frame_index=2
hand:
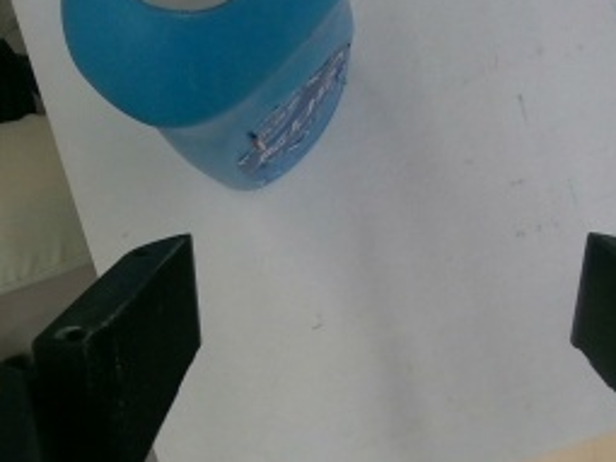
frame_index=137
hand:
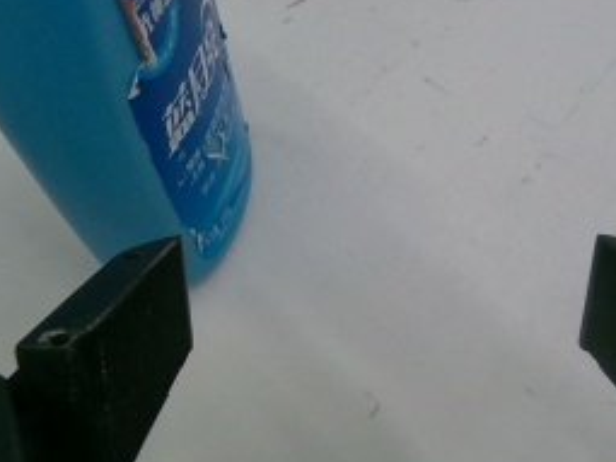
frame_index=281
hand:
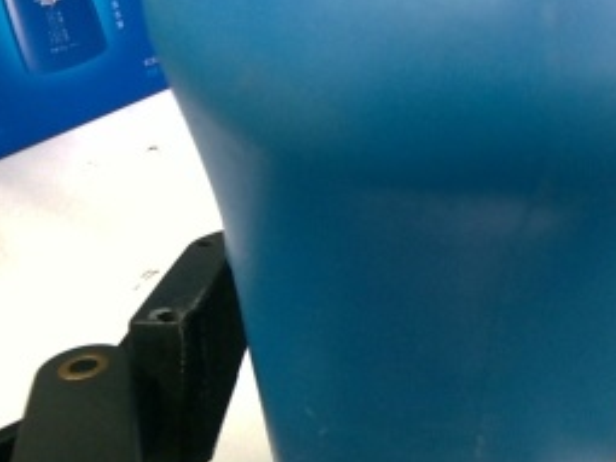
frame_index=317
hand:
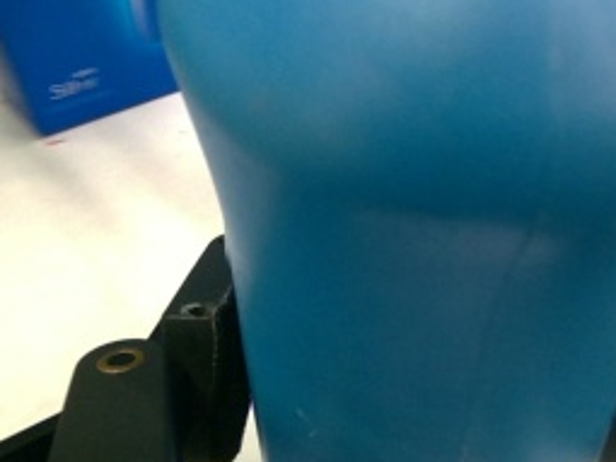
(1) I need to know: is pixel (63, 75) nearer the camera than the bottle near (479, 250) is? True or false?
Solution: false
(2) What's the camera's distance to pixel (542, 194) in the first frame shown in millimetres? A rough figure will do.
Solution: ~270mm
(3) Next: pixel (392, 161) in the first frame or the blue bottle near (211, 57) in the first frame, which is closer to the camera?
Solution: the blue bottle near (211, 57) in the first frame
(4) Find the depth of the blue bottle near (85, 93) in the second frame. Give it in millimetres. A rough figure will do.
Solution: ~119mm
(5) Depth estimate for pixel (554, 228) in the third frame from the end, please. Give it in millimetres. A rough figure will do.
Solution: ~205mm
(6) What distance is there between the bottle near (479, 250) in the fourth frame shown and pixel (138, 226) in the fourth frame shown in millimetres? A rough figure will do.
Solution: ~296mm
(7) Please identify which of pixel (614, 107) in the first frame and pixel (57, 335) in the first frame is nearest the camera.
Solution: pixel (57, 335) in the first frame
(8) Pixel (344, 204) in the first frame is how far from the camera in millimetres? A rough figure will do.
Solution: ~271mm
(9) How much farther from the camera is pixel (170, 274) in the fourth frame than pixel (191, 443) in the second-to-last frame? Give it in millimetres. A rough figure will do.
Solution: 210mm
